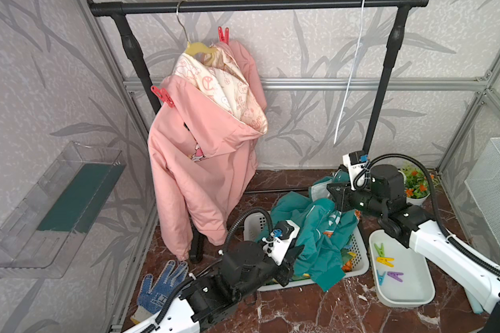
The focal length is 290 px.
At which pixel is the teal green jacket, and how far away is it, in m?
(319, 223), 0.727 m
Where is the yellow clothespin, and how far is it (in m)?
(381, 259), 0.952 m
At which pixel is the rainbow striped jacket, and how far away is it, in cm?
(347, 256), 88.0 cm
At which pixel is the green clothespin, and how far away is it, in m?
(380, 250), 0.976 m
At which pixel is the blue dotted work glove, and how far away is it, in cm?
(150, 296), 88.9 cm
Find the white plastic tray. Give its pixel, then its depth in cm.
(403, 277), 92.8 cm
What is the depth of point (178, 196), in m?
0.697
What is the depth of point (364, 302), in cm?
88.0
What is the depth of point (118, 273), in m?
0.968
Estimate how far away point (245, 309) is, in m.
0.870
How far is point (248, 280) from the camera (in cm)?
53.9
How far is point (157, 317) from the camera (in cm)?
48.3
